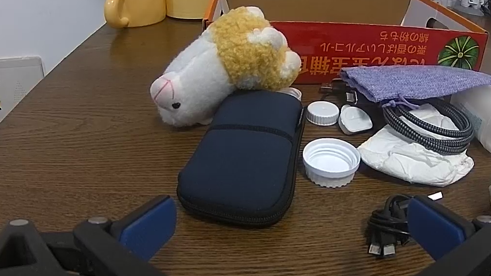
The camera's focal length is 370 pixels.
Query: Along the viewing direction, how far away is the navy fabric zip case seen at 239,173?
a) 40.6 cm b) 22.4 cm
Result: b)
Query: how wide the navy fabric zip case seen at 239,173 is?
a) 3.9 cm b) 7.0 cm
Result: b)
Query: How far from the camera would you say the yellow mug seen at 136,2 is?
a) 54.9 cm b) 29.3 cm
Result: a)
